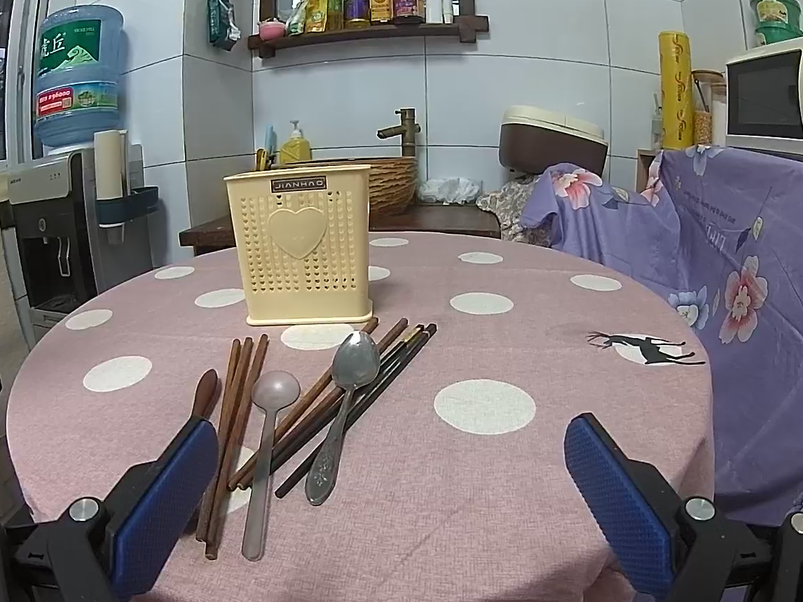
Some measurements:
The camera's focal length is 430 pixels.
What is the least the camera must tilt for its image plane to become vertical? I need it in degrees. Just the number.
20
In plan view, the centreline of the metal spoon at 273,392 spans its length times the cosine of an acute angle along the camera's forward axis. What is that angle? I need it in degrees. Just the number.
2
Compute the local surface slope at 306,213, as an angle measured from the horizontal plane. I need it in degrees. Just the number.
90
